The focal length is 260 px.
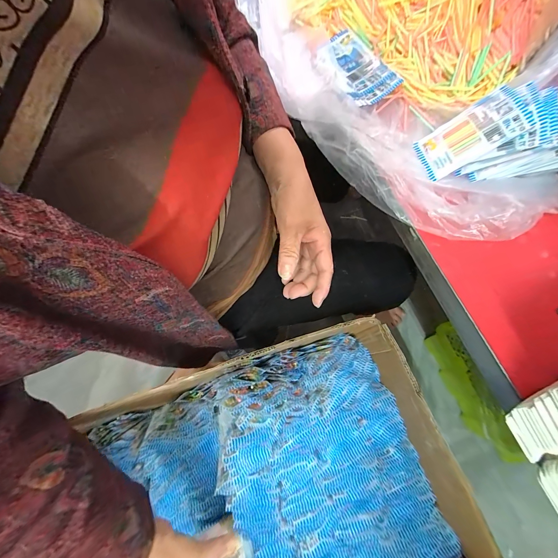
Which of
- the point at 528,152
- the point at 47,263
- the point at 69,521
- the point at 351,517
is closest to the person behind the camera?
the point at 47,263

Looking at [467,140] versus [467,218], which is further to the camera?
[467,140]

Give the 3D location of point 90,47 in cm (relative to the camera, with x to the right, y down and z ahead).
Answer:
(-9.1, -11.2, 12.6)

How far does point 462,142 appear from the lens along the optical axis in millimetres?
310

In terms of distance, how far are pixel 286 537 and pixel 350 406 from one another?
0.643 feet

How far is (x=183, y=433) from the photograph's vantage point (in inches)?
18.51

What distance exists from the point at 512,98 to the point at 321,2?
327 mm

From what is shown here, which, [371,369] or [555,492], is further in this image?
[371,369]

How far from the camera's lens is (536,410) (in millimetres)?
208

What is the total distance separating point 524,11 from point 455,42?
0.080 metres

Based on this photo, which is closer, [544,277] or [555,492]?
[555,492]

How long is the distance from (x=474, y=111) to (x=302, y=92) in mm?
224

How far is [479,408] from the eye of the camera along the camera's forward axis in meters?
0.685

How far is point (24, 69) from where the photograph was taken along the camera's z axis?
0.110 m

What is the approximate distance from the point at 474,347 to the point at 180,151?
33.4 cm

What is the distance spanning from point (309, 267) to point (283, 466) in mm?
302

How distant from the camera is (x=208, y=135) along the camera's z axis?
21.3cm

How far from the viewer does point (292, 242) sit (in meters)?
0.281

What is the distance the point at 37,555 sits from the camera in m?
0.245

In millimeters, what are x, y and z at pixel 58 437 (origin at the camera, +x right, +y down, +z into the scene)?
(-230, 166, 271)

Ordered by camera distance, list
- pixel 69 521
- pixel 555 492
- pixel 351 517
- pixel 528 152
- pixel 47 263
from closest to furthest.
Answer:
pixel 47 263 → pixel 555 492 → pixel 69 521 → pixel 528 152 → pixel 351 517

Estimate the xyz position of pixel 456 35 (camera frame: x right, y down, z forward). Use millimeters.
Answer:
(261, -358, 383)

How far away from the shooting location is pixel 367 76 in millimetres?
366
